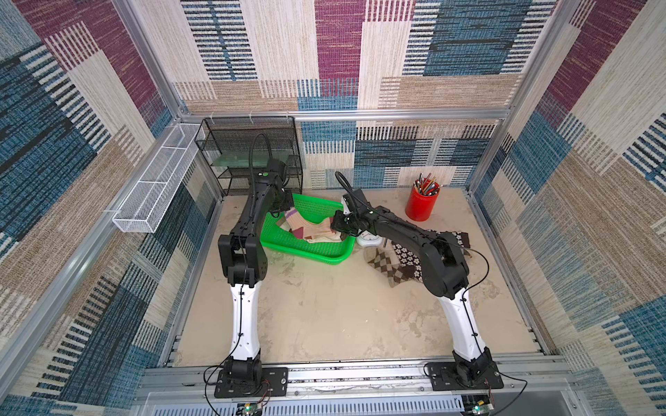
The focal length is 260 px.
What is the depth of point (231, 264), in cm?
61.9
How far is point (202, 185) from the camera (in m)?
1.125
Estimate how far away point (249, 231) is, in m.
0.621
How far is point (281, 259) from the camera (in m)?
1.007
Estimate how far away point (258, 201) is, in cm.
68.0
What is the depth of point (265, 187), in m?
0.713
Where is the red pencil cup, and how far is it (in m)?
(420, 200), 1.010 m
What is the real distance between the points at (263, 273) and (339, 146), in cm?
64.9
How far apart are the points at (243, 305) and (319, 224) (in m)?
0.456
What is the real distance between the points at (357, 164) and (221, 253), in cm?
73.6
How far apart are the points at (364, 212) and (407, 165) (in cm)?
48.8
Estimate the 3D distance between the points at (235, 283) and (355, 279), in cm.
44.6
